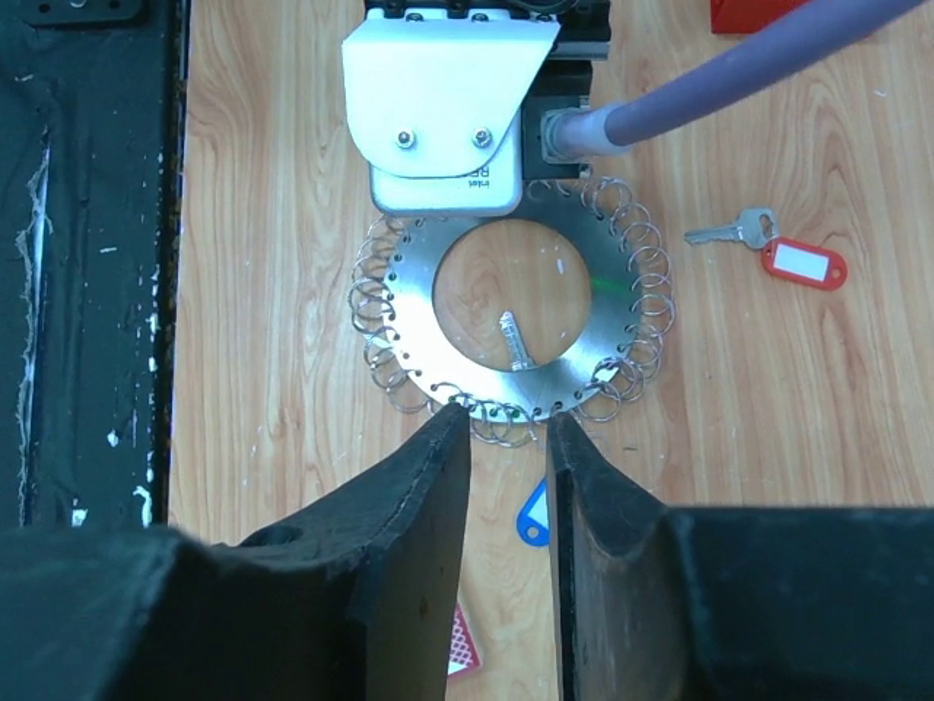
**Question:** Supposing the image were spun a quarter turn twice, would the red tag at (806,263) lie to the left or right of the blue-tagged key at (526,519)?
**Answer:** left

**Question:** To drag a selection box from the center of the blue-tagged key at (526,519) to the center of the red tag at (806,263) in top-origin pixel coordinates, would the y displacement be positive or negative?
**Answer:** negative

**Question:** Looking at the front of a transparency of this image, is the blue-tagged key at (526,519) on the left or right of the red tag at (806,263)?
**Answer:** left

